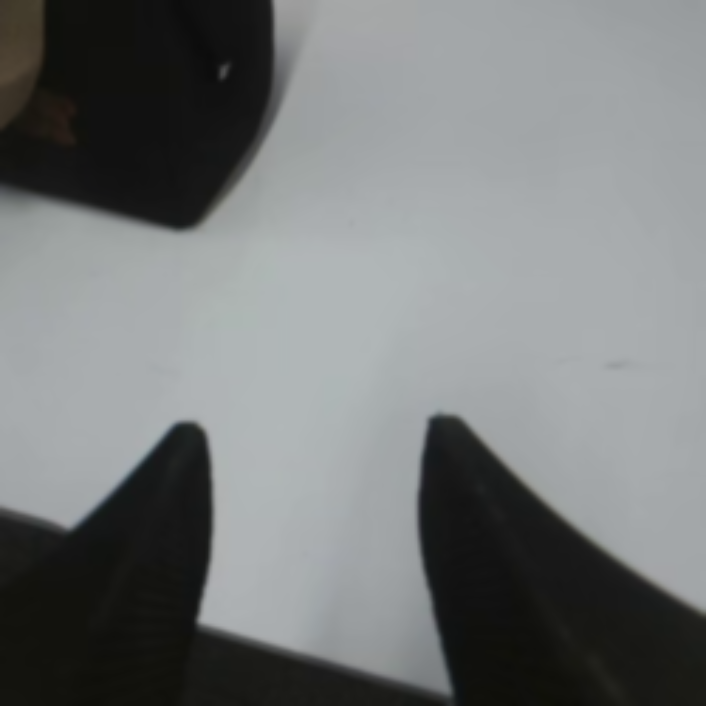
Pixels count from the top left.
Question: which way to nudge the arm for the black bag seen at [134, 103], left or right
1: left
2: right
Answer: 1: left

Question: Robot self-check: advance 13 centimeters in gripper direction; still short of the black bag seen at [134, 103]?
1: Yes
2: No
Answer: 1: Yes

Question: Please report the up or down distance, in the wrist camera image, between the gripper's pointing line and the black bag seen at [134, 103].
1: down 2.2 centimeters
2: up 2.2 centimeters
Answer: 2: up 2.2 centimeters

